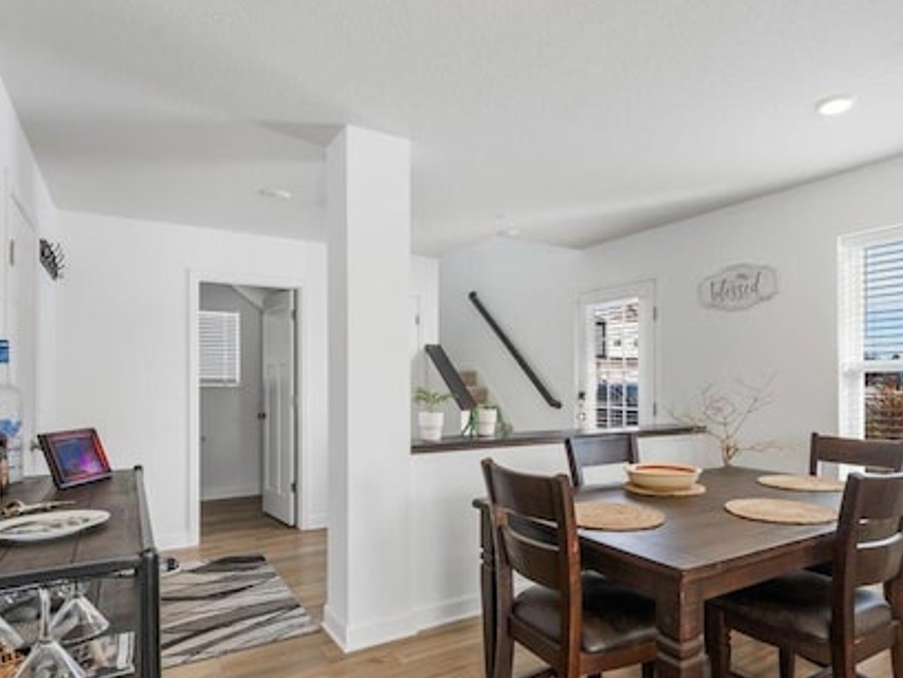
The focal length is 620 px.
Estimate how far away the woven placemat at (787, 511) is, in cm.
213.5
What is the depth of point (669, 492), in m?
2.486
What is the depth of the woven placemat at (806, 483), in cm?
261.7
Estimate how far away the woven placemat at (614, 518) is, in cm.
205.7
